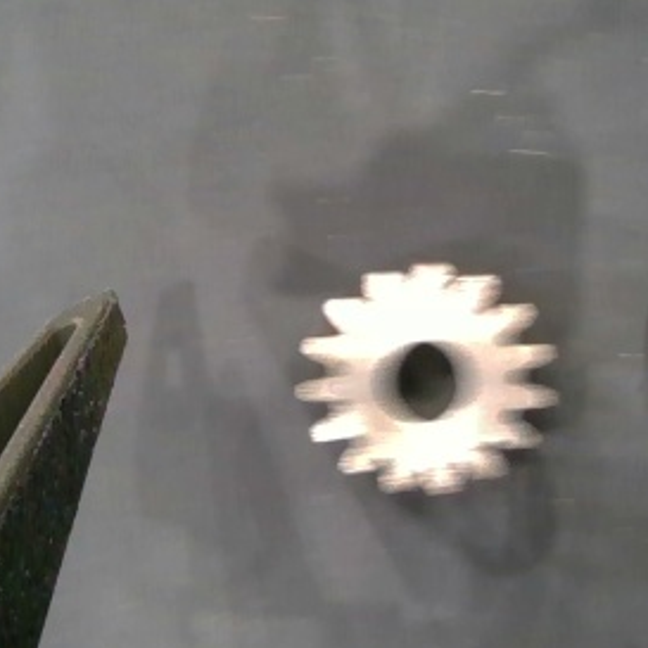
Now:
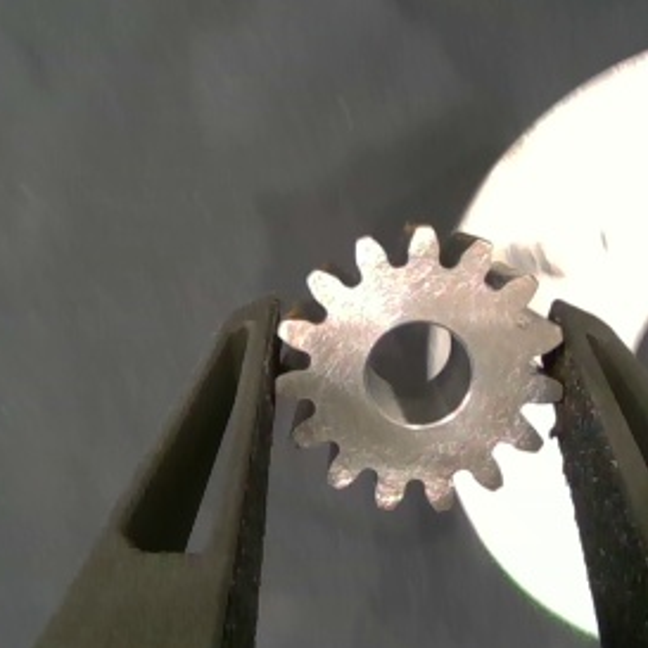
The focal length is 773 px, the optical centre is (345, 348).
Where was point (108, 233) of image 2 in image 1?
[609, 203]
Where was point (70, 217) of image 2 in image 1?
[574, 174]
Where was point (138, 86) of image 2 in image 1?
out of view
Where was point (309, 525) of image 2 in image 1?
out of view
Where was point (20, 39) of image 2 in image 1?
out of view
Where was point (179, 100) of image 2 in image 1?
out of view
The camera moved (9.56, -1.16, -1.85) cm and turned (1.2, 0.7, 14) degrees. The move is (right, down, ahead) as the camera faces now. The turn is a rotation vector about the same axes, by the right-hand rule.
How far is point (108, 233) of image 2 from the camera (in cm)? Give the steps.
Match in image 1: (609, 203)
Lens distortion: small
Without the rotation = (609, 203) rotated by (-1.2, -0.7, -14) degrees = (557, 162)
Shift in x = 557 - 108 = 449 px
Pixels from centre = 557 - 345 = 212 px
Depth = (focal length · move right - pixels from centre · move ahead) / shift = (773 · 9.56 - 212 · (-1.85)) / 449 = (7389.88 - (-392.2)) / 449 = 7782.08 / 449 = 17.3 cm
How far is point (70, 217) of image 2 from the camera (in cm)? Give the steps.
Match in image 1: (574, 174)
Lens distortion: small
Without the rotation = (574, 174) rotated by (-1.2, -0.7, -14) degrees = (516, 143)
Shift in x = 516 - 70 = 446 px
Pixels from centre = 516 - 345 = 171 px
Depth = (focal length · move right - pixels from centre · move ahead) / shift = (773 · 9.56 - 171 · (-1.85)) / 446 = (7389.88 - (-316.35)) / 446 = 7706.23 / 446 = 17.3 cm
